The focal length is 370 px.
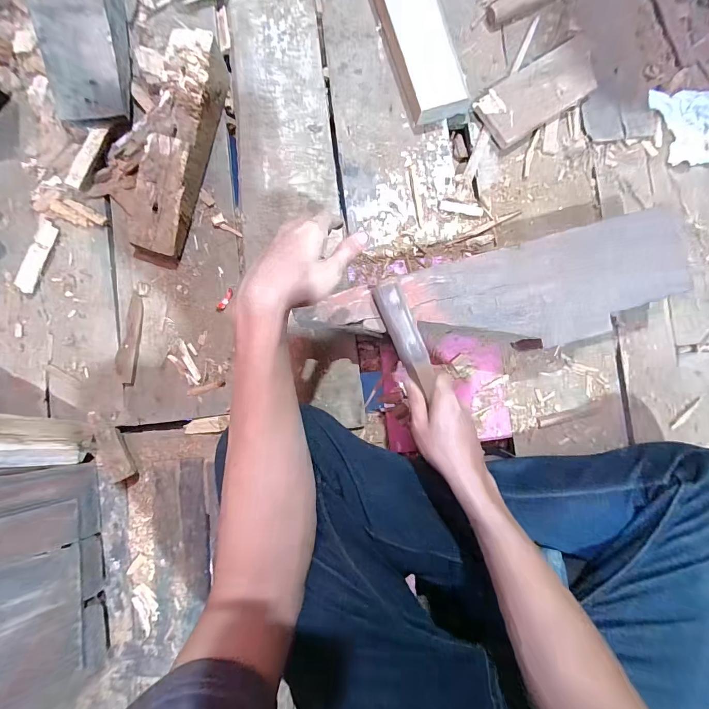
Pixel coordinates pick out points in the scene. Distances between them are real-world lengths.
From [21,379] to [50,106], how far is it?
0.40 meters

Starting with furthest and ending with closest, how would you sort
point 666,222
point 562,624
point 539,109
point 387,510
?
point 539,109
point 666,222
point 387,510
point 562,624

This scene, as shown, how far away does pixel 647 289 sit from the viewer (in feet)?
1.60

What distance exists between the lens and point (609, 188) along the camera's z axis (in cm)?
58.1

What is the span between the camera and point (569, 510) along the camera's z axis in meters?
0.45

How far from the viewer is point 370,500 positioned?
0.39 metres

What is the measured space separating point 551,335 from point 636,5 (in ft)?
1.99

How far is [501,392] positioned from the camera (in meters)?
0.56

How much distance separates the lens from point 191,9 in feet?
1.82

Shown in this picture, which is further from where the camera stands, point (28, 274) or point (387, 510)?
point (28, 274)

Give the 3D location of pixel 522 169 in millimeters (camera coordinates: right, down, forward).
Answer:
(262, -289, 571)

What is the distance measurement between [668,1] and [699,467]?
75.9cm

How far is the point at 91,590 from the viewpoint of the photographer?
19.44 inches

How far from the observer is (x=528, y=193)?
571mm

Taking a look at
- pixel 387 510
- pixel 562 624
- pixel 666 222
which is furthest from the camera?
pixel 666 222

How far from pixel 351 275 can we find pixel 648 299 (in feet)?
1.34

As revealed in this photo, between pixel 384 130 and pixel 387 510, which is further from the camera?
pixel 384 130

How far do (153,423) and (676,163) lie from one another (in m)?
0.91

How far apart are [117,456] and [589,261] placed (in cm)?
68.6

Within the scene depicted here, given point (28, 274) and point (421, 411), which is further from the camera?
point (28, 274)

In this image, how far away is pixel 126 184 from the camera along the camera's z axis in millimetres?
540

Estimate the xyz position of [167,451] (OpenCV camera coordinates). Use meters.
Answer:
(-0.278, 0.144, 0.544)

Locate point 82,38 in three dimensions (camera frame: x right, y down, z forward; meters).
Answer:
(-0.362, -0.421, 0.487)
